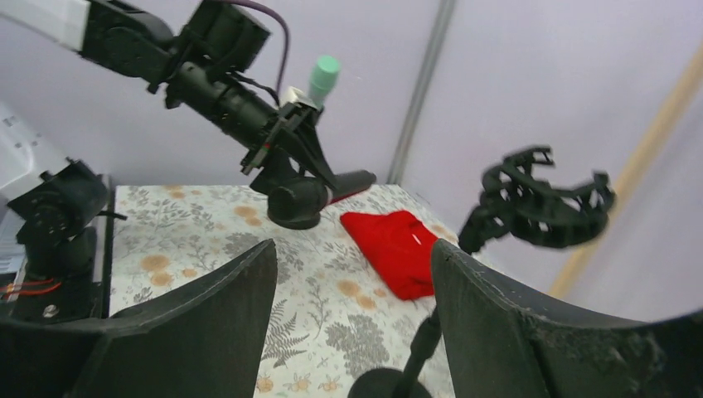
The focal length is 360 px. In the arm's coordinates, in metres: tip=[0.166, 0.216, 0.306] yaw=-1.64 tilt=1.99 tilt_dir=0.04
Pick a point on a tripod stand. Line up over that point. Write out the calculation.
Tripod stand: pixel (555, 217)
Going straight down, the gripper lands: below the picture
Gap right in the picture ≈ 0.157 m
Gap up in the picture ≈ 0.112 m
Picture right, in the arm's axes = (cos(yaw), sin(yaw)) = (cos(-1.64), sin(-1.64)) = (-0.069, -0.998)
Picture up, in the arm's axes = (-sin(yaw), cos(yaw)) = (0.998, -0.069)
Move = gap right × picture right + gap up × picture up = 0.157 × (-0.069, -0.998) + 0.112 × (0.998, -0.069) = (0.101, -0.164) m
New position = tip + move = (0.166, 0.216) + (0.101, -0.164) = (0.267, 0.052) m
Length of the move = √(0.101² + (-0.164)²) = 0.193 m
Lined up already (within 0.02 m)? 0.193 ≥ 0.02, so no
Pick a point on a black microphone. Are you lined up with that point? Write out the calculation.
Black microphone: pixel (298, 199)
Going straight down, the gripper lands: below the picture
Gap right in the picture ≈ -0.039 m
Gap up in the picture ≈ 0.193 m
Picture right, in the arm's axes = (cos(yaw), sin(yaw)) = (cos(-1.64), sin(-1.64)) = (-0.069, -0.998)
Picture up, in the arm's axes = (-sin(yaw), cos(yaw)) = (0.998, -0.069)
Move = gap right × picture right + gap up × picture up = -0.039 × (-0.069, -0.998) + 0.193 × (0.998, -0.069) = (0.195, 0.026) m
New position = tip + move = (0.166, 0.216) + (0.195, 0.026) = (0.361, 0.242) m
Length of the move = √(0.195² + 0.026²) = 0.197 m
Lined up (within 0.02 m)? 0.197 ≥ 0.02, so no
